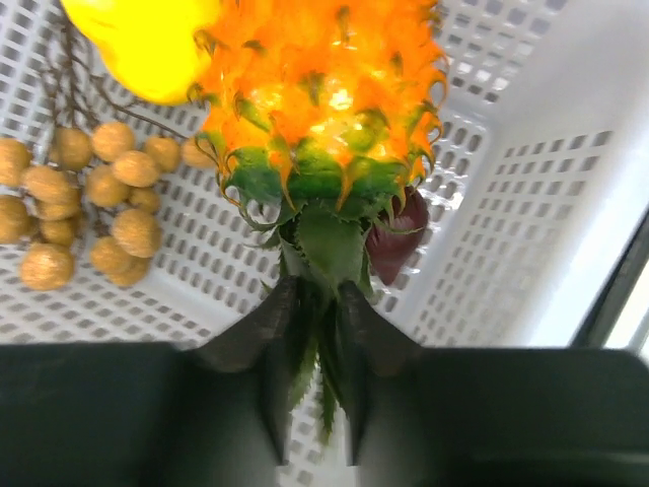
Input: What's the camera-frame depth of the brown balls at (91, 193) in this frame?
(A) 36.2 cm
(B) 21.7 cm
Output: B
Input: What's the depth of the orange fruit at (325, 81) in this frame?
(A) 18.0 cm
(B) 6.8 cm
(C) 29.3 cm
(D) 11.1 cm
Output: D
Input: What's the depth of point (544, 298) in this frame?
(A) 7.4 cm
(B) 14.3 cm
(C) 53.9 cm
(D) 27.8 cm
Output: B
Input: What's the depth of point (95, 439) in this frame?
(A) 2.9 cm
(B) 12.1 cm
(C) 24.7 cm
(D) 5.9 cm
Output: A
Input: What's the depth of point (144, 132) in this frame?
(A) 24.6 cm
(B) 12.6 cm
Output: A
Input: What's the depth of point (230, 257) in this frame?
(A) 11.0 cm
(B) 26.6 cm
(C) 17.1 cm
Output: B
